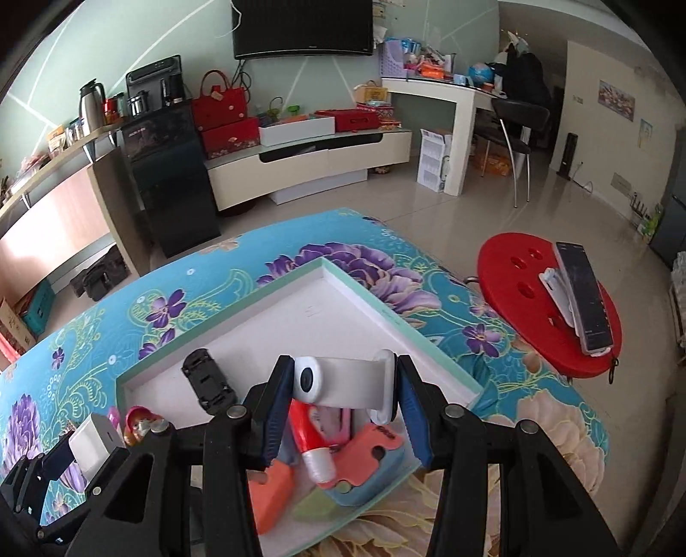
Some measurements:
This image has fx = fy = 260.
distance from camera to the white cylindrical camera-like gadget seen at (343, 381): 4 in.
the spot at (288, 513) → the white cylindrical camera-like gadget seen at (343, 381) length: 6 in.
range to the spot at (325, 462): 6 in.
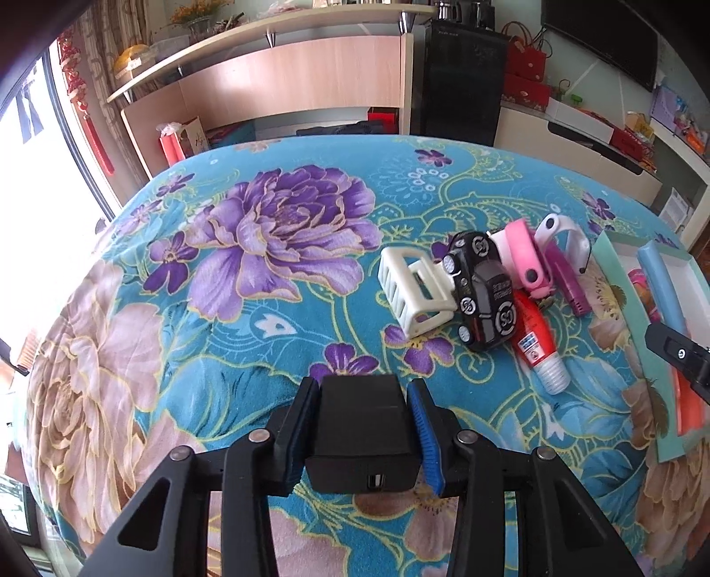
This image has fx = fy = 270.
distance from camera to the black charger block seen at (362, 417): 4 in.
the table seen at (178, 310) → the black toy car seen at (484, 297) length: 9 in.
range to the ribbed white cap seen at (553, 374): 5 in.
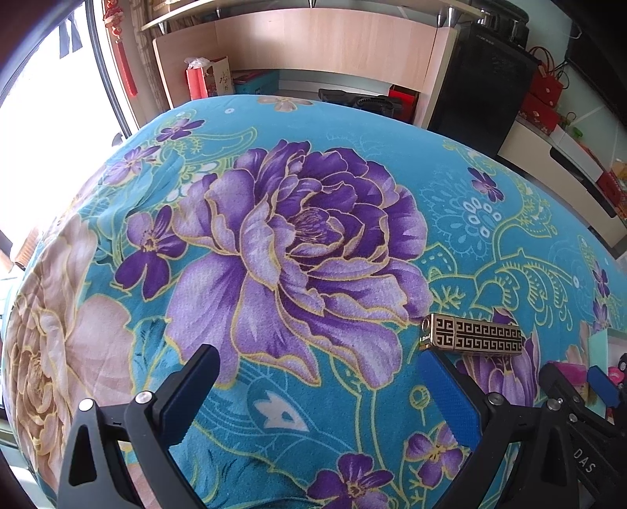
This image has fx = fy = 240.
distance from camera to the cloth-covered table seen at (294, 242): 6 in.
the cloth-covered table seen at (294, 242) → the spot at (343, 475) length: 6 in.
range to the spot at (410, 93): 36 in.
